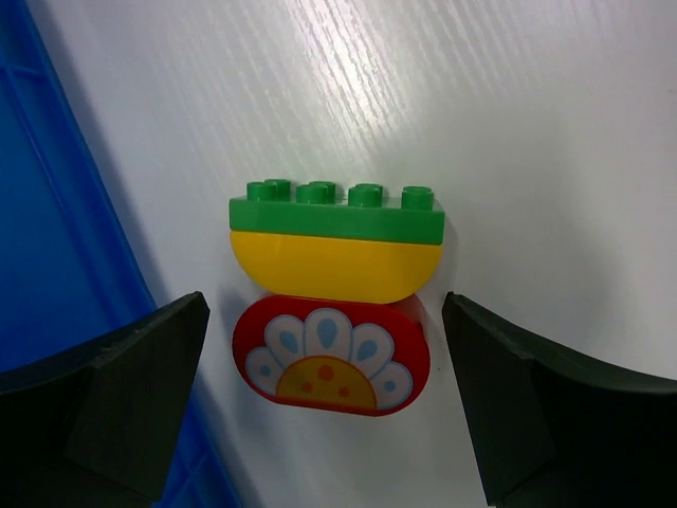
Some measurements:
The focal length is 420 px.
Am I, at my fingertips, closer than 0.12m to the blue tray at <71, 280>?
yes
